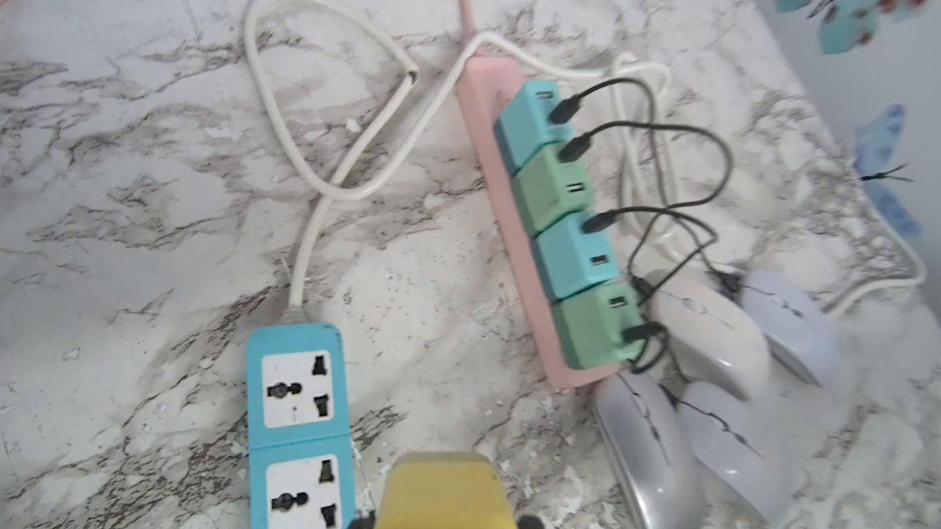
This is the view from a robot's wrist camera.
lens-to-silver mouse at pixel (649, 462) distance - 30 cm
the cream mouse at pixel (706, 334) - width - 6 cm
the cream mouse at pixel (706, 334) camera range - 34 cm
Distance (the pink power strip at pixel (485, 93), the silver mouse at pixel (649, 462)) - 26 cm
